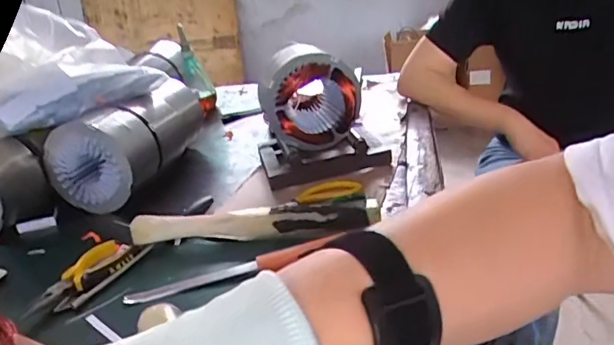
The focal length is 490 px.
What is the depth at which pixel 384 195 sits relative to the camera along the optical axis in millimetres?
733

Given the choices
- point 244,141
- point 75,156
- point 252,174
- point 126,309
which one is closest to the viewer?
point 126,309

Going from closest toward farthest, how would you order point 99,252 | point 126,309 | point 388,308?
point 388,308 → point 126,309 → point 99,252

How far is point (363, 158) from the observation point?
83.6cm

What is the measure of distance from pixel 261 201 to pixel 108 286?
0.273 m

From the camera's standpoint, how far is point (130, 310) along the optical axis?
538 mm

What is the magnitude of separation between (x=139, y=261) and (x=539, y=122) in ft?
3.439

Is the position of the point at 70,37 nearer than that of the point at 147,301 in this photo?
No

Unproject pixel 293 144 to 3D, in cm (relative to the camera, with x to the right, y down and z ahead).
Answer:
(-2.4, -4.8, 84.9)

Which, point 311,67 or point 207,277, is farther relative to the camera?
point 311,67

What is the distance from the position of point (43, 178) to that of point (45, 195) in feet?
0.094

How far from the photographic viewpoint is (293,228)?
643 mm

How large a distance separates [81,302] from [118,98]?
44.3 centimetres

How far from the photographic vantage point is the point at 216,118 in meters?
1.275

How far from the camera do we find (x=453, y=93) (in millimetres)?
1062

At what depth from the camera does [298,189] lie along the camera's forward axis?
0.773m

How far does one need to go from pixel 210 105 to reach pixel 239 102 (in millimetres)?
131

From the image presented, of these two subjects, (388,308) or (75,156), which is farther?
(75,156)

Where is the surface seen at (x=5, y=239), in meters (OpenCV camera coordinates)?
(-0.469, 0.104, 0.759)

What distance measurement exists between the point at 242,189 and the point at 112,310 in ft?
1.190

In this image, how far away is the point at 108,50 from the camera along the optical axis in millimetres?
963

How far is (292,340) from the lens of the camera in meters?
0.170

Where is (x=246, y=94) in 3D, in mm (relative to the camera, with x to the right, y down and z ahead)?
(-181, -231, 1454)
